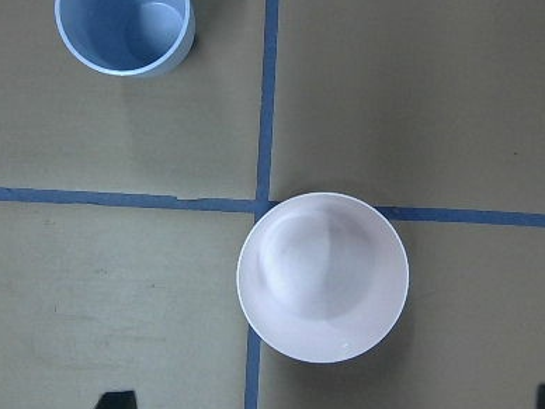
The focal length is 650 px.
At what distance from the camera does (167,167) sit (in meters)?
0.48

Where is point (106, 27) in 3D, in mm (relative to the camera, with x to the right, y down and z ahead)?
(-117, -125, 452)

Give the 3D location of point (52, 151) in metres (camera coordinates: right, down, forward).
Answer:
(-0.163, -0.040, 0.483)

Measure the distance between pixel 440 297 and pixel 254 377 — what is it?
0.503ft

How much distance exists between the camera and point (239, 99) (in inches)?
18.76

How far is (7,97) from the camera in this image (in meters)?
0.48

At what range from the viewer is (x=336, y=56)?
0.47m

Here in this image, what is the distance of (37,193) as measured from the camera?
48.7 centimetres

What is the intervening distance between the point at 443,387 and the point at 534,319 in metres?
0.09

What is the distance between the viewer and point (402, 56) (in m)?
0.47

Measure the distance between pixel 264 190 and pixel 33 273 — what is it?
185mm

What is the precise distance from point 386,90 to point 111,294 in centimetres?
25.6

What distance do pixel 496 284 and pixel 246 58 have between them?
0.829ft

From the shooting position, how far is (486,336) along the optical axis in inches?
19.59

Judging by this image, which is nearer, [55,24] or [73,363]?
[55,24]

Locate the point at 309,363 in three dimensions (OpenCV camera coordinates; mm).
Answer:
(28, 120, 502)

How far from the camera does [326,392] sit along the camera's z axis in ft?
1.66

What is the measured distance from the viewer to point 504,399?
1.654 ft

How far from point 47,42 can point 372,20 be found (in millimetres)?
239

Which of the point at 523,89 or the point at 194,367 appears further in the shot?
the point at 194,367
